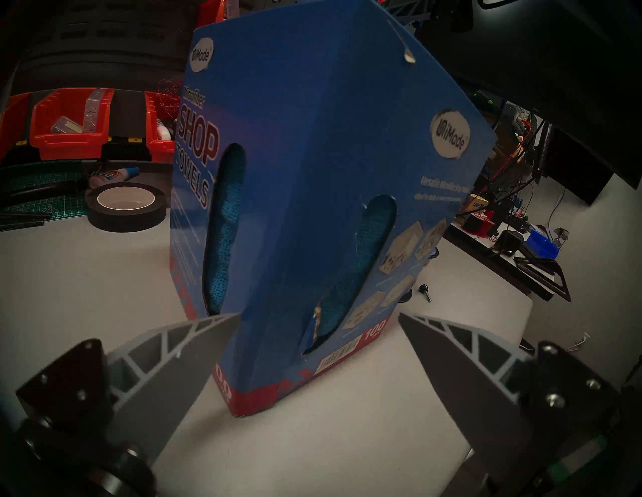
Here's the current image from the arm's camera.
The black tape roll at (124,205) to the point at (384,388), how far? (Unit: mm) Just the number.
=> 404
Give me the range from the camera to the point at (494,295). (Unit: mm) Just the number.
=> 499
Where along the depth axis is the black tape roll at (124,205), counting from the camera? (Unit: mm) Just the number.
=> 311
